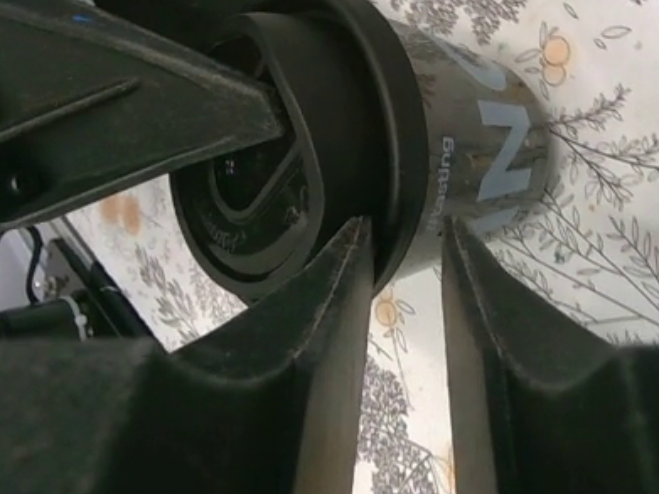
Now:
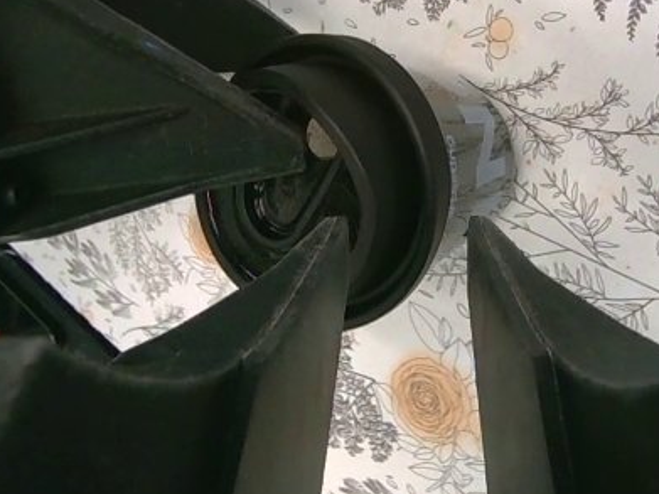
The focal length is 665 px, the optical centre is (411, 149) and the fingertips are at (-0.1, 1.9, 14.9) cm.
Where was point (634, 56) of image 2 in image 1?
out of view
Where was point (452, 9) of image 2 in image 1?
[503, 30]
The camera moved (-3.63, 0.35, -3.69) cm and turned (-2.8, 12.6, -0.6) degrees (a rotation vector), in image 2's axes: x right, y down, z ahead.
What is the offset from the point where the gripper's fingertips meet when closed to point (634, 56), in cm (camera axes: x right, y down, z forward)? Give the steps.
Same point in image 1: out of view, so can't triangulate
Estimated depth ~ 23.8 cm
Right of the camera = (x - centre x) * depth / focal length = (634 - 411) * 23.8 / 665 = 8.0 cm
Down from the camera = (y - centre y) * depth / focal length = (56 - 149) * 23.8 / 665 = -3.3 cm
Offset = (right, down, depth) - fingertips = (8.0, -3.3, 23.8) - (-0.1, 1.9, 14.9) = (8.1, -5.2, 8.9) cm
Would the fingertips close on that exact spot? no
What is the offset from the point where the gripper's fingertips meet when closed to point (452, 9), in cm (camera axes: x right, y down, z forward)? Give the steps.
Same point in image 1: (503, 30)
Lens distortion: small
Corrected for the turn = (503, 30) rotated by (2.8, -12.6, 0.6) degrees = (358, -3)
Disparity in x = 358 - 452 = -94 px
Pixels from centre = 358 - 411 = -53 px
Depth = (focal length * move right - pixels from centre * move ahead) / disparity = (665 * (-3.63) - (-53) * (-3.69)) / (-94) = (-2413.95 - 195.57) / (-94) = -2609.52 / (-94) = 27.8 cm
Right of the camera = (x - centre x) * depth / focal length = (452 - 411) * 27.8 / 665 = 1.7 cm
Down from the camera = (y - centre y) * depth / focal length = (9 - 149) * 27.8 / 665 = -5.9 cm
Offset = (right, down, depth) - fingertips = (1.7, -5.9, 27.8) - (-0.1, 1.9, 14.9) = (1.8, -7.8, 12.9) cm
Would the fingertips close on that exact spot? no
